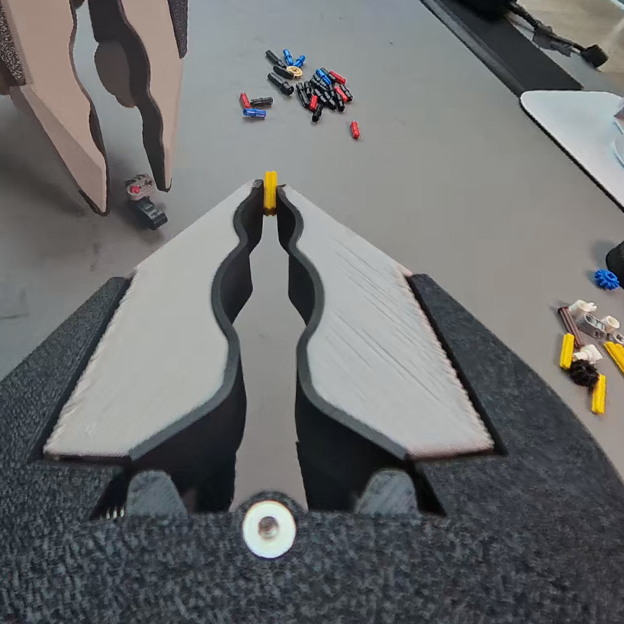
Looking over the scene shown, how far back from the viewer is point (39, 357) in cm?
7.6

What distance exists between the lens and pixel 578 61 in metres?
0.514

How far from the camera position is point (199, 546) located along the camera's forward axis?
55mm

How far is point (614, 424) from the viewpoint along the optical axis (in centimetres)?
25.2

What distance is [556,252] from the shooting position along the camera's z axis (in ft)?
1.019

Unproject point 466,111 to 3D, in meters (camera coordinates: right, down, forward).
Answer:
(0.129, -0.173, 0.377)

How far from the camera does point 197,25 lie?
0.327 meters

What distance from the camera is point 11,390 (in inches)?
2.79

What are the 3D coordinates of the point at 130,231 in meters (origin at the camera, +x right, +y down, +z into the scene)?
(-0.091, -0.041, 0.216)

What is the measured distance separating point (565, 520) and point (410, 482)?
19mm

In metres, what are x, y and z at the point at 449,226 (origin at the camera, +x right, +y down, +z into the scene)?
(0.084, -0.056, 0.292)

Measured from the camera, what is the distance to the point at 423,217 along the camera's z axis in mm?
289

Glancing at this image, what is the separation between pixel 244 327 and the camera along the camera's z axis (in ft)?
0.693

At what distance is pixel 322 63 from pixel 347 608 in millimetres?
382
